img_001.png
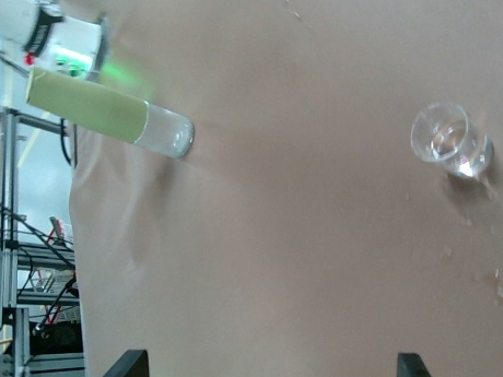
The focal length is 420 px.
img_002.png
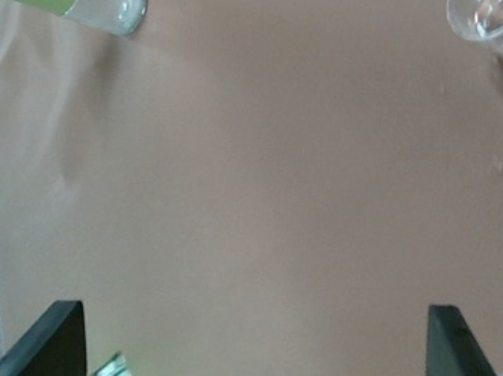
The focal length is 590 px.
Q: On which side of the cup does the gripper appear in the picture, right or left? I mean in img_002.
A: left
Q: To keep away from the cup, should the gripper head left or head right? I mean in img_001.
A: left
